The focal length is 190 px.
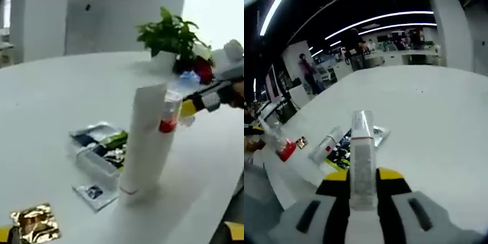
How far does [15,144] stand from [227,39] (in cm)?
237.4

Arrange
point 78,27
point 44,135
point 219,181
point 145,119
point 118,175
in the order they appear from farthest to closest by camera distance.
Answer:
point 78,27
point 44,135
point 219,181
point 118,175
point 145,119

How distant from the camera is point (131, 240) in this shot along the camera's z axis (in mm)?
227

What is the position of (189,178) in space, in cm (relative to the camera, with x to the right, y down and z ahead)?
(13.3, 10.7, 34.9)

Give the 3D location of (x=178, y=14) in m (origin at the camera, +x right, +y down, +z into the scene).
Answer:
(0.724, -1.395, 2.132)

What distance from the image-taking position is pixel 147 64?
47.71 inches

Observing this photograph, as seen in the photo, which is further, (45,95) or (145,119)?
(45,95)

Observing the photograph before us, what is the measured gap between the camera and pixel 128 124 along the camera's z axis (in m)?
0.498

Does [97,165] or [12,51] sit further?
[12,51]

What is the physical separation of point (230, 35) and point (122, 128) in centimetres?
216.8

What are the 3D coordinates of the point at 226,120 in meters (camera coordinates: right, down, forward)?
(0.377, -0.016, 0.631)

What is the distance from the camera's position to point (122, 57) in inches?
52.72

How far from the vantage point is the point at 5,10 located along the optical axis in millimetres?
3820

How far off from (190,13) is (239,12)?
0.631 metres

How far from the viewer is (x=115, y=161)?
0.365 m

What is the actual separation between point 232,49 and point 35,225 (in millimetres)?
436

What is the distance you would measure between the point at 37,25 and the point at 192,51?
2264 mm

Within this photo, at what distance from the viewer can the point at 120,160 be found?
0.369 metres

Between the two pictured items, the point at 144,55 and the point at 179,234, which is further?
the point at 144,55

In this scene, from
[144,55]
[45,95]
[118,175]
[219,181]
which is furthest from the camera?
[144,55]

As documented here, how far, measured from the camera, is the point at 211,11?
6.202 feet

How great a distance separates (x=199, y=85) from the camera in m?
0.882

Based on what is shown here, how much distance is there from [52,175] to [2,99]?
0.415 meters
